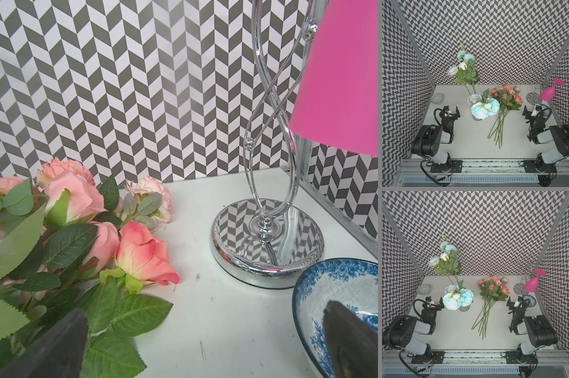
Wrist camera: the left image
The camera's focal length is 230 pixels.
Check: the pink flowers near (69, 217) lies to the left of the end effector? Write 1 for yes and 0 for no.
1
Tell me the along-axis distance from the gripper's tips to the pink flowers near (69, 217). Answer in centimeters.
14.3 centimeters in the pointing direction.
